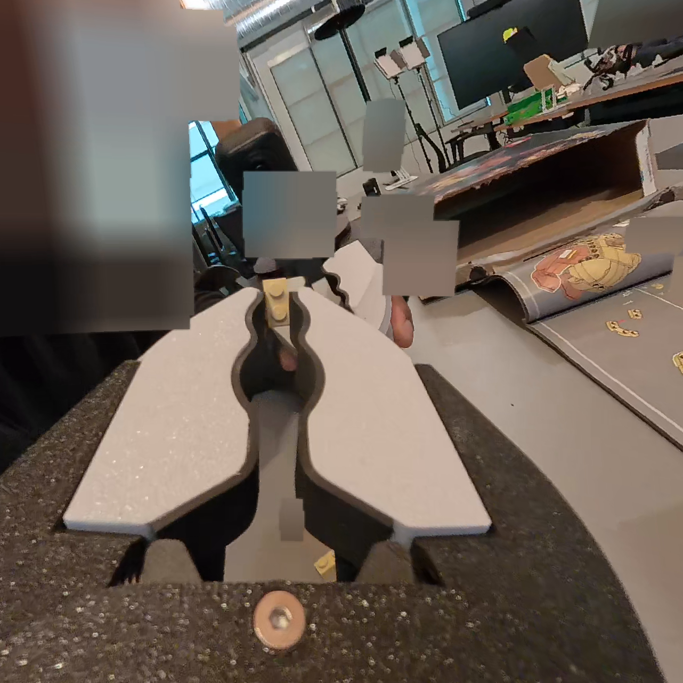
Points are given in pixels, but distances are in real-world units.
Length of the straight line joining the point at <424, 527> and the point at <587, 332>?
0.275 m

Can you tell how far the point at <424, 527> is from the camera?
0.067 m

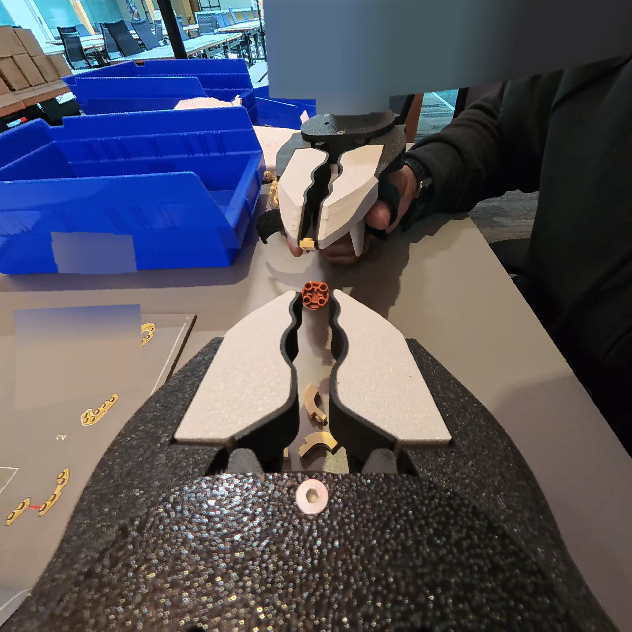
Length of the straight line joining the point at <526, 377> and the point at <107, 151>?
0.559 m

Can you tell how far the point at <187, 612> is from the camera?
0.037 m

